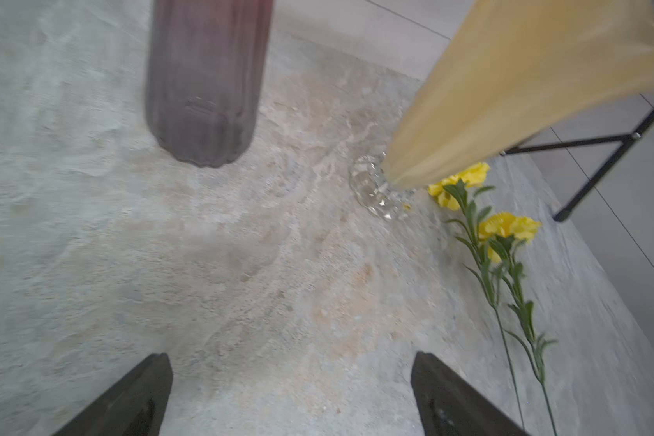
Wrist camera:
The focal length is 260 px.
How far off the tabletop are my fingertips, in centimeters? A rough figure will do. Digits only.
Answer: 12
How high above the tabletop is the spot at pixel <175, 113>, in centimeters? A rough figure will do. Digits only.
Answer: 5
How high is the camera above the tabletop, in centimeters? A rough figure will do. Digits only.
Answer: 22
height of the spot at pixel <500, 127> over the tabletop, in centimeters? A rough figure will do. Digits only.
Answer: 14
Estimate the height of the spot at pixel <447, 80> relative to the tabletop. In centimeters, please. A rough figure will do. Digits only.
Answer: 14
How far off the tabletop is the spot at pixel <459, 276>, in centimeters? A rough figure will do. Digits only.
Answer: 0
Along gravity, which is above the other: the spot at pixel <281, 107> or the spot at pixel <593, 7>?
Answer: spot at pixel <593, 7>
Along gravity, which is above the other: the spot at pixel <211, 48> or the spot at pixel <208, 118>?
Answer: spot at pixel <211, 48>
